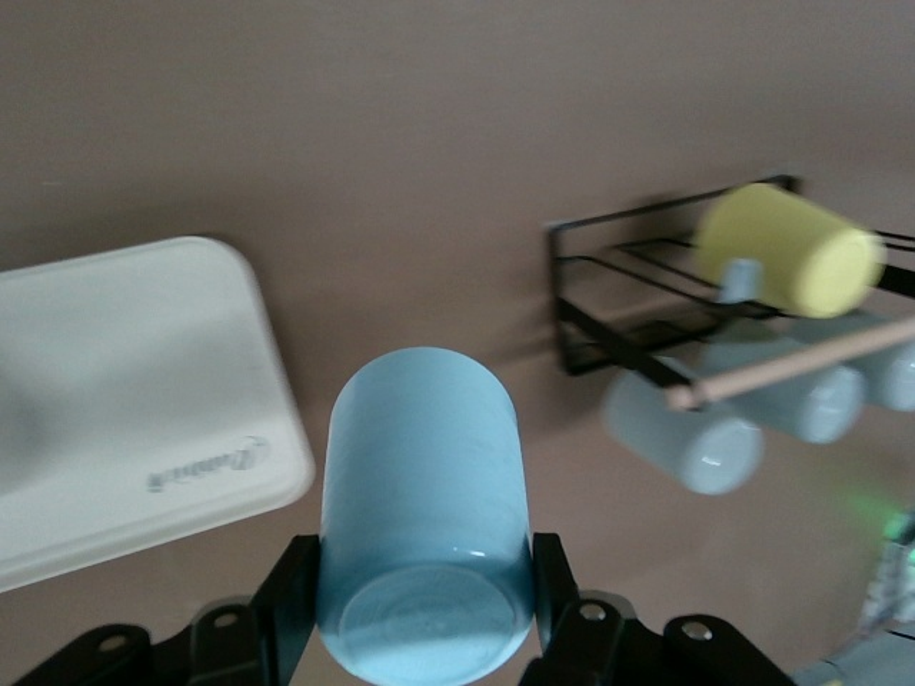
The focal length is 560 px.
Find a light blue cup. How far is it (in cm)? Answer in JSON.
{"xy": [426, 578], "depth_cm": 12.6}
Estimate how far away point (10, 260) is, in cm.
33.5
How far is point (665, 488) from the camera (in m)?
0.589
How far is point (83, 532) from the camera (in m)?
0.410
